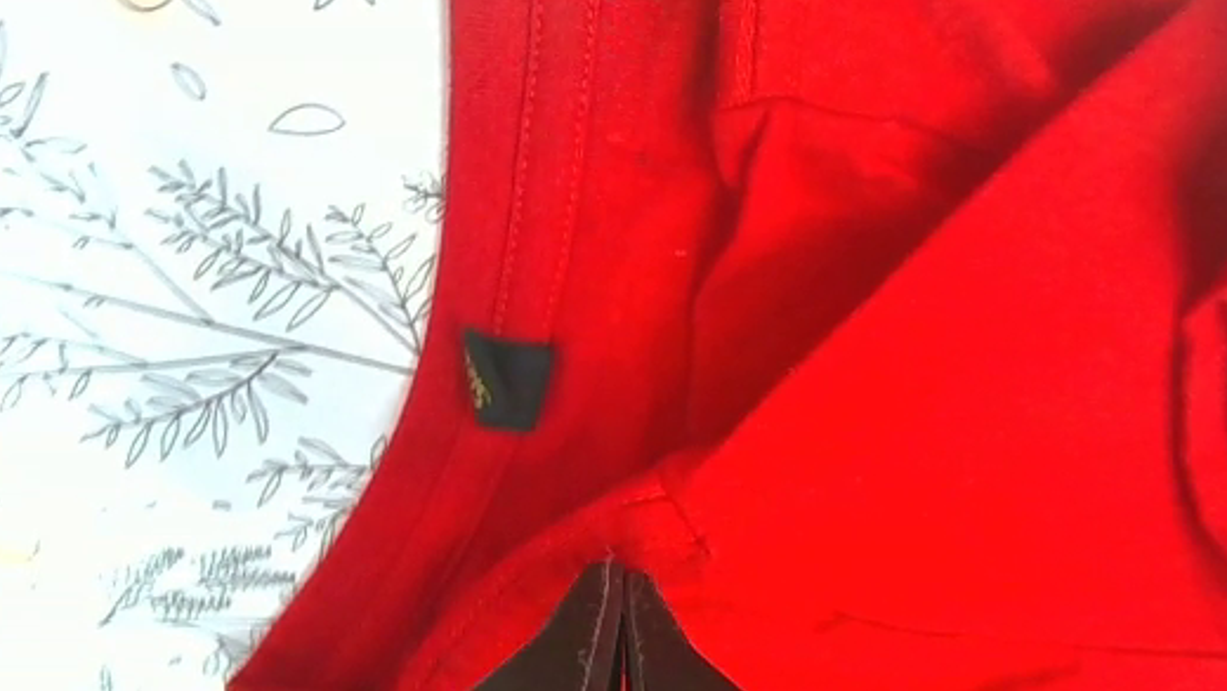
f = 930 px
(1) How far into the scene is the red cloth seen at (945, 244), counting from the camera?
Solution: About 15.5cm.
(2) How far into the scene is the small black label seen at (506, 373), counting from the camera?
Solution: About 16.3cm.
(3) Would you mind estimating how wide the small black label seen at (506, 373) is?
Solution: Looks like 1.4cm.
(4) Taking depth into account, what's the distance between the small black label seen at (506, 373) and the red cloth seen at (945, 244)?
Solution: Roughly 7.8cm in a straight line.
